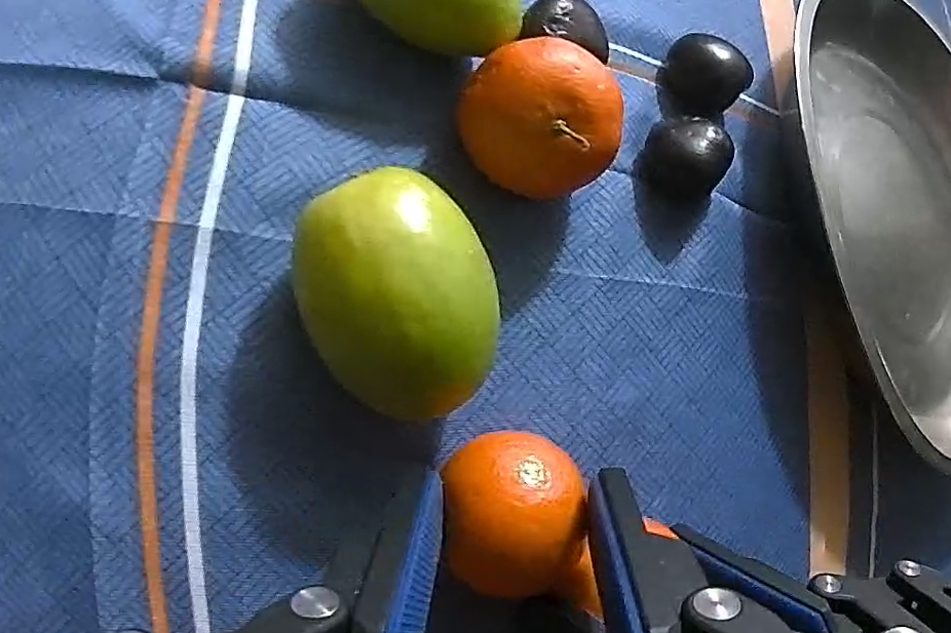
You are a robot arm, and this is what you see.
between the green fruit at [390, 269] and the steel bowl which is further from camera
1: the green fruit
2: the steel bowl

2

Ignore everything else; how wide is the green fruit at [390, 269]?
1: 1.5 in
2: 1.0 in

1

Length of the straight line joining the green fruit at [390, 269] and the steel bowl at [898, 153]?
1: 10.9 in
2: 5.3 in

1

